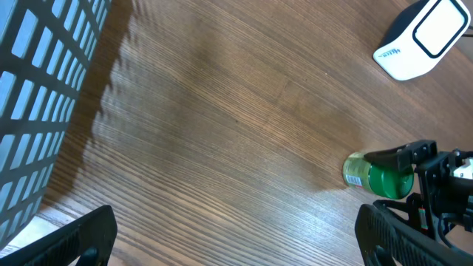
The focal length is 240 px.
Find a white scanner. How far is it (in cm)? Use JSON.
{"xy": [429, 26], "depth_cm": 38.9}
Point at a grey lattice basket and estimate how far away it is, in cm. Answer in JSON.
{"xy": [49, 28], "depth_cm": 15.7}
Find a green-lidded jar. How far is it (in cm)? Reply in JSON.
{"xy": [388, 183], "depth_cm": 34.0}
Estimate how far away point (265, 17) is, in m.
0.384
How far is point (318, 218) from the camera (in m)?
0.411
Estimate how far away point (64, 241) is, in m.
0.069
